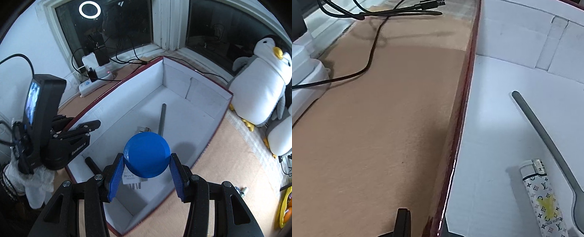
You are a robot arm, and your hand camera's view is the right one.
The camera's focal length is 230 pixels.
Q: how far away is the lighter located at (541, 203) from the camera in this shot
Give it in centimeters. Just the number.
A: 16
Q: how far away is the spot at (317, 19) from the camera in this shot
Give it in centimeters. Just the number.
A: 30
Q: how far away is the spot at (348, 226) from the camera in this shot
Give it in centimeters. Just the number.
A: 15
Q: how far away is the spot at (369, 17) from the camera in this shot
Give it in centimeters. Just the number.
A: 34
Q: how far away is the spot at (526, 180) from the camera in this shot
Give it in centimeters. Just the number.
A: 17
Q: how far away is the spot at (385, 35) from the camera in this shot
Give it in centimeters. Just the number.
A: 30
